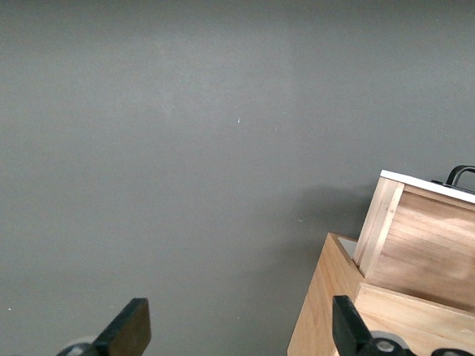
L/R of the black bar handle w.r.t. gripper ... right
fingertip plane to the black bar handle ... 23.3 centimeters
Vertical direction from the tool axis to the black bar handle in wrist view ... up
